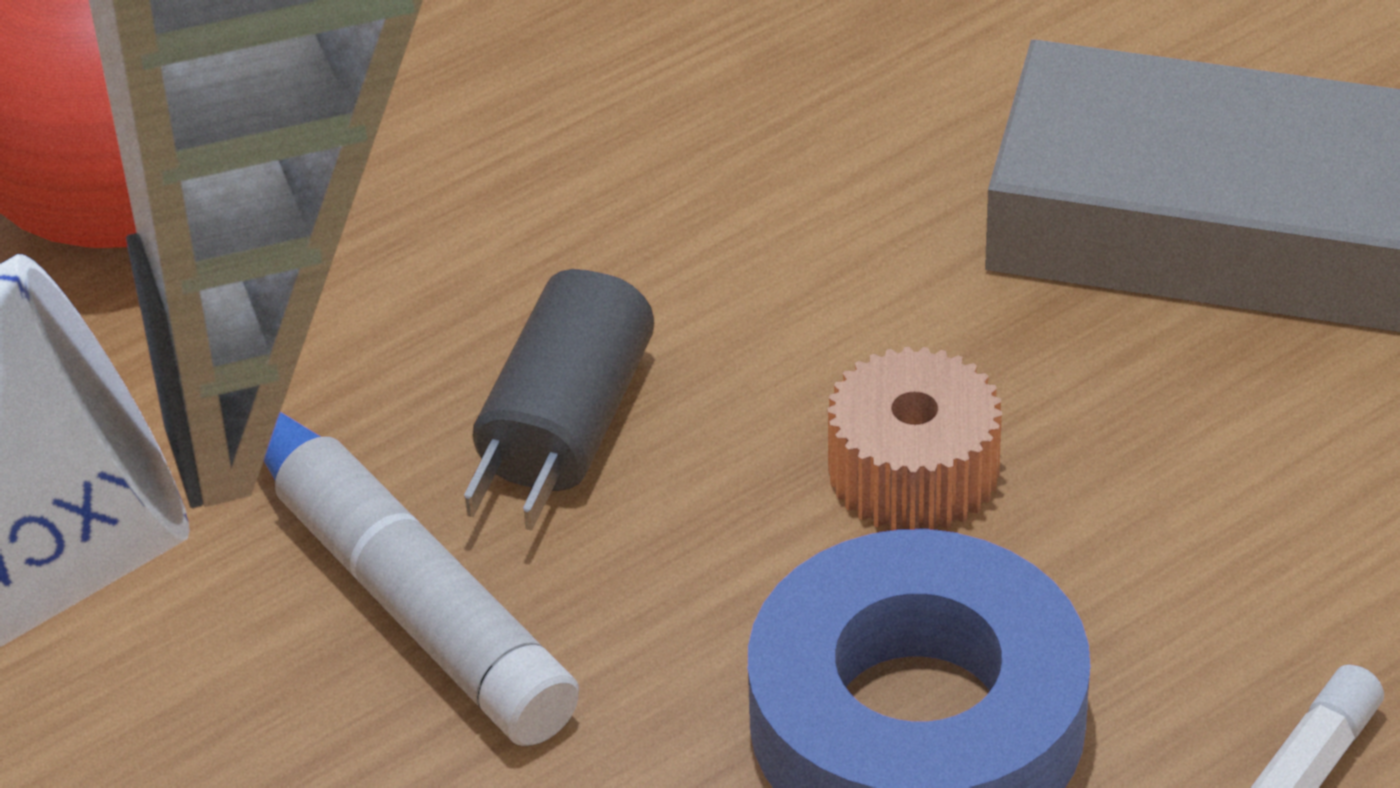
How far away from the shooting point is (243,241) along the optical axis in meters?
0.34

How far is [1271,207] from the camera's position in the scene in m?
0.75

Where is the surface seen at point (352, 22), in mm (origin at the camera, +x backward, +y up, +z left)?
(-325, 34, 32)

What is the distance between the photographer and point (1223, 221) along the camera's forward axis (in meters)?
0.75

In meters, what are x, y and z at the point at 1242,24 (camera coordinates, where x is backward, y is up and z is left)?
(-0.835, 0.087, -0.127)

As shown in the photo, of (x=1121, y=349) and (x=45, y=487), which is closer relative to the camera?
(x=45, y=487)

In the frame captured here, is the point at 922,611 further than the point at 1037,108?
No

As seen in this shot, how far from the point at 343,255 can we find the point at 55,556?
17.62 inches

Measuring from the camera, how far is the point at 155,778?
688 mm

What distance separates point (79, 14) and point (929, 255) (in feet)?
0.63

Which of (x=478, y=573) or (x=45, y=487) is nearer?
(x=45, y=487)

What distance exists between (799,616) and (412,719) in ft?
0.26

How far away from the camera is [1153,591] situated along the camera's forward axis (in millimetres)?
714

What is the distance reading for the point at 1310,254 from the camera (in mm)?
752

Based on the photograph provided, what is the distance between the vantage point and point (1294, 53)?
0.83 meters

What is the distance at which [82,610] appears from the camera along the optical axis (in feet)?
2.36

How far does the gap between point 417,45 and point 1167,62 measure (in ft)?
0.58
